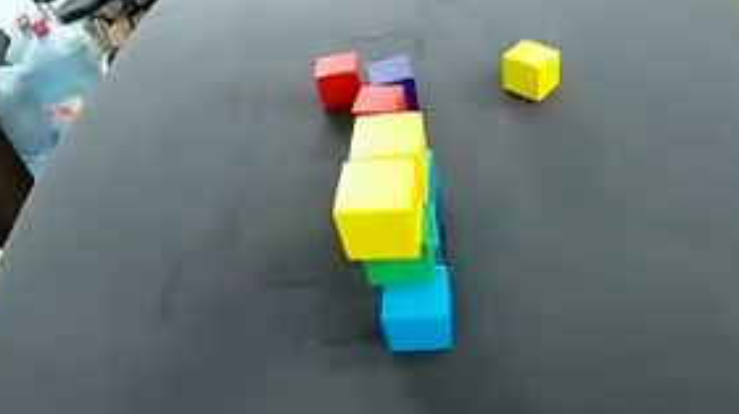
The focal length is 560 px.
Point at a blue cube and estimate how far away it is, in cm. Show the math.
Location: (413, 309)
Endpoints: (380, 314), (449, 308)
Size in the image = sqrt((449 - 380)**2 + (314 - 308)**2) = 69 px
Actual size ~ 3.1 cm
Distance from the camera = focal length * actual size / size in the image = 560 * 3.1 / 69 = 25.2 cm
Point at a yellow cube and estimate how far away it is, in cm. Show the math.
Location: (378, 196)
Endpoints: (378, 159), (378, 259)
Size in the image = 259 - 159 = 100 px
Actual size ~ 4.0 cm
Distance from the camera = focal length * actual size / size in the image = 560 * 4.0 / 100 = 22.4 cm
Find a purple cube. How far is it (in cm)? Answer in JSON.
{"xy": [384, 72], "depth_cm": 37.4}
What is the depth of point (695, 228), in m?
0.298
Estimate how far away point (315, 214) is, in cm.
33.7
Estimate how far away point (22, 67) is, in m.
1.569
